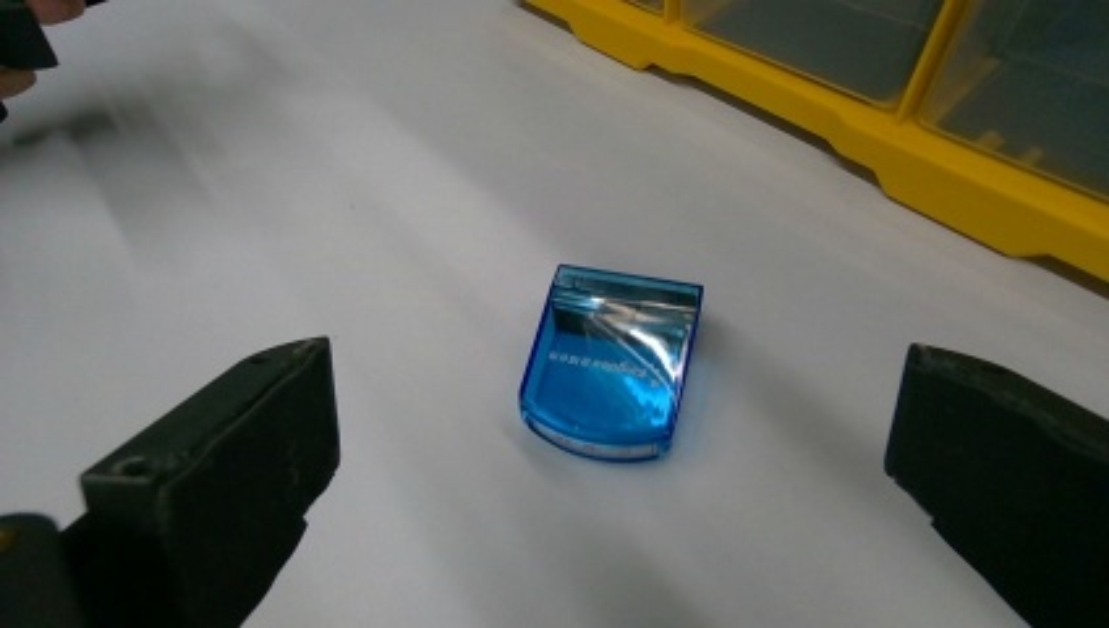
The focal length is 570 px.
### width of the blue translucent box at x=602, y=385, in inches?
Roughly 1.8 inches

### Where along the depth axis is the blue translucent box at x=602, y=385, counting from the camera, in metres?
Roughly 0.169 metres

